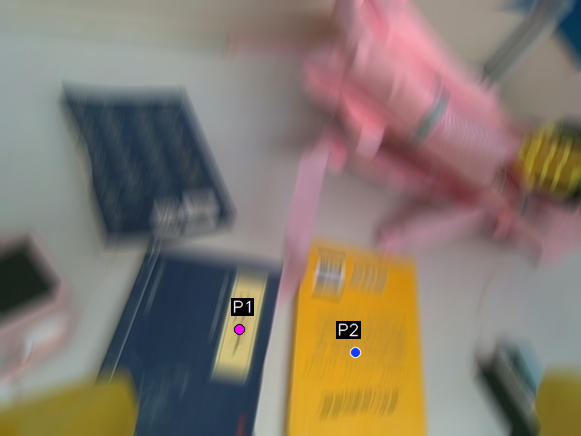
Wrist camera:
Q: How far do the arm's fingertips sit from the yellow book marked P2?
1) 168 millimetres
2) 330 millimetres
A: 2
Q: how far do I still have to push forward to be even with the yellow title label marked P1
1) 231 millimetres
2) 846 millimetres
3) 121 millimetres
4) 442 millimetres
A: 1
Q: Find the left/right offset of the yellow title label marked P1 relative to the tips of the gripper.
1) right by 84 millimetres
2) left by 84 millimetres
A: 2
